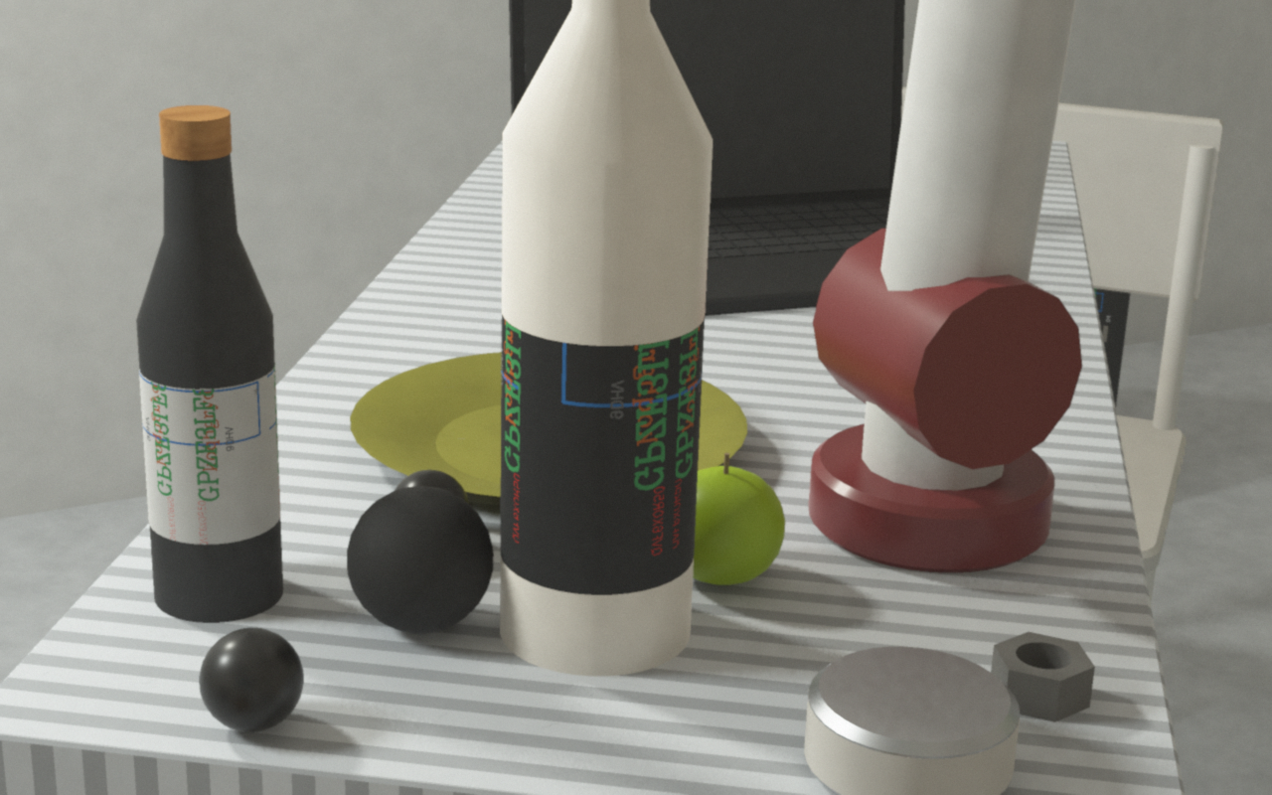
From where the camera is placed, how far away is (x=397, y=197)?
3333 mm

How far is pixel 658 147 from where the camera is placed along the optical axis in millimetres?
803

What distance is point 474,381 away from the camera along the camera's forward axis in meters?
1.182

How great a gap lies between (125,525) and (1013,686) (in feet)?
8.371

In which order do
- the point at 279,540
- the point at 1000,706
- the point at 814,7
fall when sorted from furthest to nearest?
the point at 814,7, the point at 279,540, the point at 1000,706

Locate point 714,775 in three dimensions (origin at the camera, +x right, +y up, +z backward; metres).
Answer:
(0.032, -0.153, -0.808)

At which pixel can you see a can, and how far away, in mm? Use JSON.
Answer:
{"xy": [910, 724], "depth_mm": 782}

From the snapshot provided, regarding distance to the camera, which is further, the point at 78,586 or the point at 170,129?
the point at 78,586

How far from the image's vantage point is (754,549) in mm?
942

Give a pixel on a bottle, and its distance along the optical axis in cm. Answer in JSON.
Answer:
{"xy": [208, 391], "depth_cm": 87.5}

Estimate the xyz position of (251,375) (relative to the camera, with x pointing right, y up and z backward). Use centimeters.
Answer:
(-17.0, 1.0, -88.4)

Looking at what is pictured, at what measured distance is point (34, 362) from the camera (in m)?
3.157

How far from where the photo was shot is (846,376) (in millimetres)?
1015

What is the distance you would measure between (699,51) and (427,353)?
38.6cm

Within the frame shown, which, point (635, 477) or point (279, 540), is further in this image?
point (279, 540)

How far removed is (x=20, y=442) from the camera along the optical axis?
3.192m

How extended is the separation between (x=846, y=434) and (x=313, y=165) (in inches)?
91.10

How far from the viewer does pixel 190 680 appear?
0.867 metres

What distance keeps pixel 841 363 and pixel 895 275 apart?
0.062 m
